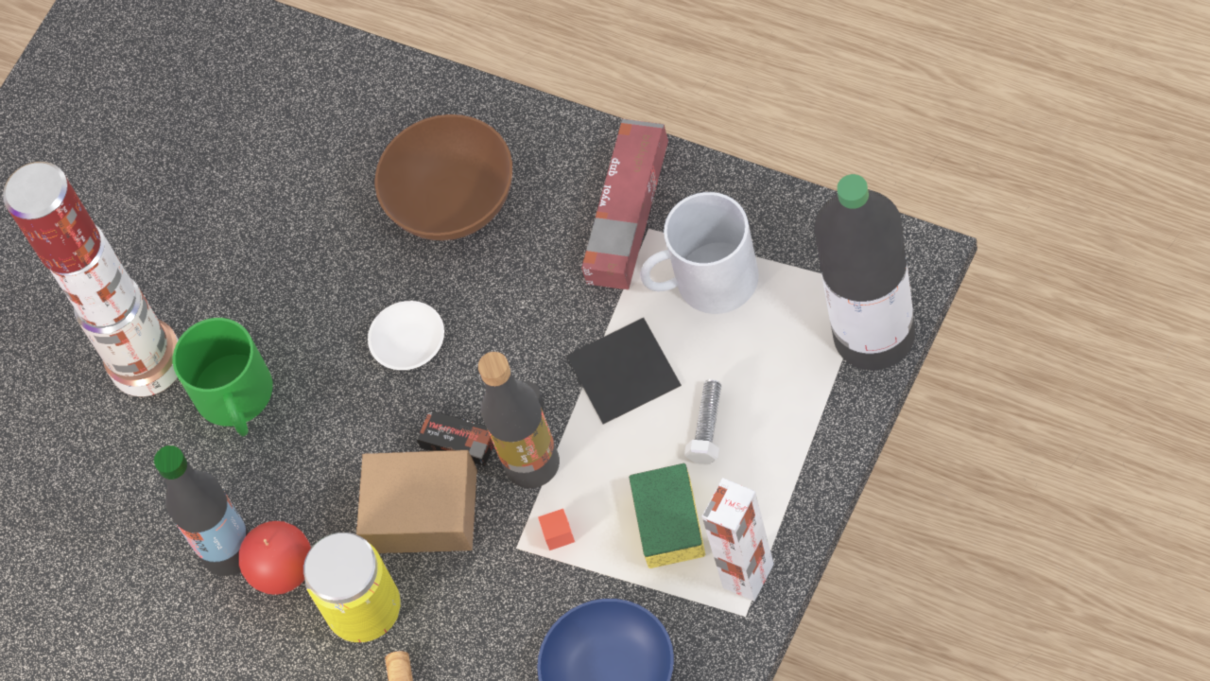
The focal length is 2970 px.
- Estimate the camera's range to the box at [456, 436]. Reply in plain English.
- I'd say 318 centimetres.
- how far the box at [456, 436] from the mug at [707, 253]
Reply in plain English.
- My estimate is 34 centimetres.
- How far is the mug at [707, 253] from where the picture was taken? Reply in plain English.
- 325 centimetres or so.
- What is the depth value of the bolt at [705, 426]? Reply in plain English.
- The camera is 313 centimetres from the bolt at [705, 426].
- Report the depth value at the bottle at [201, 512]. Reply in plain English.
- It's 304 centimetres away.
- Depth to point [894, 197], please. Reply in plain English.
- The depth is 410 centimetres.
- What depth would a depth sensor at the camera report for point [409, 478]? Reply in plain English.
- Maybe 313 centimetres.
